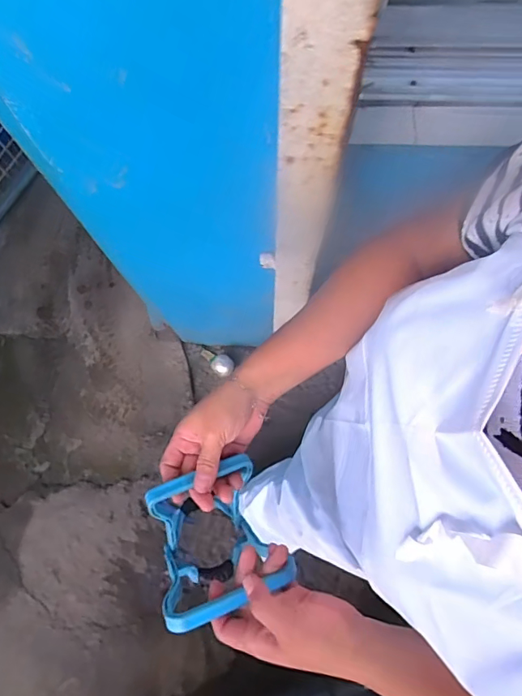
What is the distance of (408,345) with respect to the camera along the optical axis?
30.3 cm

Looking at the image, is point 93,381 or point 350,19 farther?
point 93,381

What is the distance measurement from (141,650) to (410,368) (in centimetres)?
135.2

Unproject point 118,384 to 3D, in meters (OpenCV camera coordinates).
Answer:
(-0.453, 0.112, 1.452)

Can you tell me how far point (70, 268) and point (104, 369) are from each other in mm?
366

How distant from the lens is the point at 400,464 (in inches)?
11.80

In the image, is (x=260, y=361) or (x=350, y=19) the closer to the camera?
(x=350, y=19)

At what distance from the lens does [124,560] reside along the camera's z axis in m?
1.35

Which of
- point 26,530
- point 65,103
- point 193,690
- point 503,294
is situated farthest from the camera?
point 26,530

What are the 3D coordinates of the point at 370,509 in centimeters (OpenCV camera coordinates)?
(8.0, 11.8, 34.1)

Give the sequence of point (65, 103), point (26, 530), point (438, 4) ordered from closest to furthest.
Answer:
point (65, 103)
point (438, 4)
point (26, 530)

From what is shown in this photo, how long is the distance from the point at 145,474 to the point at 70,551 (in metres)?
0.30

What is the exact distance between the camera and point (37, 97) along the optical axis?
1.485 ft

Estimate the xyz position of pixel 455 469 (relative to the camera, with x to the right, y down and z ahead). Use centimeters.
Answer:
(10.8, 6.7, 25.9)

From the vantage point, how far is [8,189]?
146.0 cm

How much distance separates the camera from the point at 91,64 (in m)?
0.42

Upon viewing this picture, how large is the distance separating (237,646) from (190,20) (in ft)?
1.73

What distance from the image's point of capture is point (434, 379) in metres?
0.28

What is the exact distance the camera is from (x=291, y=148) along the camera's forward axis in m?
0.41

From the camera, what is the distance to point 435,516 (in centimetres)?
27.1

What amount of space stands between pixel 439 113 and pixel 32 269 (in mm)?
1377

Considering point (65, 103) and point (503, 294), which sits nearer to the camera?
point (503, 294)

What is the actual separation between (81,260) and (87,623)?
108.8cm
